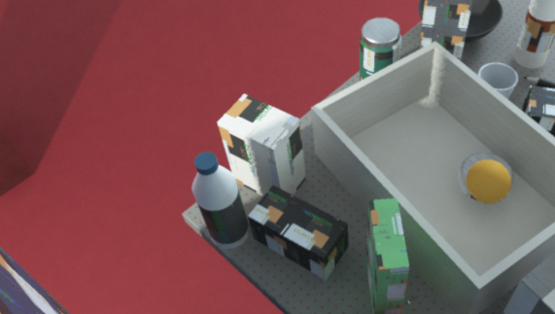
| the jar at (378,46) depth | 95.2 cm. |
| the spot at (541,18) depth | 97.4 cm. |
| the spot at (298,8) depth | 258.0 cm. |
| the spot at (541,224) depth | 85.8 cm. |
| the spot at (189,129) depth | 220.0 cm. |
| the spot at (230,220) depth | 83.9 cm. |
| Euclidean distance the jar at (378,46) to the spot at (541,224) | 39.3 cm. |
